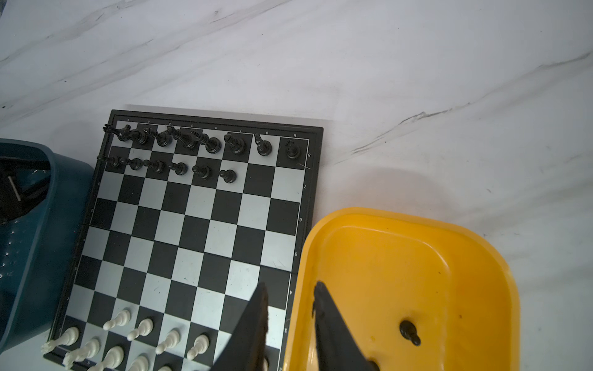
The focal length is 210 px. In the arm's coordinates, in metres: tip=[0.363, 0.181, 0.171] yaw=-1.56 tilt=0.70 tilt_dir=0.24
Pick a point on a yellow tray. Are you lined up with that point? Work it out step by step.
Yellow tray: at (481, 257)
Going straight down, the gripper lands at: (306, 259)
Offset right in the image ~ 0.142 m
Offset up in the image ~ 0.002 m
Image right, in the arm's axes = (cos(yaw), sin(yaw)) = (cos(-1.56), sin(-1.56)) = (0.011, -1.000)
Image up, in the arm's axes = (-sin(yaw), cos(yaw)) = (1.000, 0.011)
Move = offset right * image right + offset up * image up = 0.142 * (0.011, -1.000) + 0.002 * (1.000, 0.011) = (0.004, -0.142) m
Target = tip + move = (0.363, 0.181) + (0.004, -0.142) = (0.367, 0.039) m
Distance to move = sqrt(0.004**2 + (-0.142)**2) = 0.142 m
Lined up (within 0.02 m)? 0.142 >= 0.02, so no
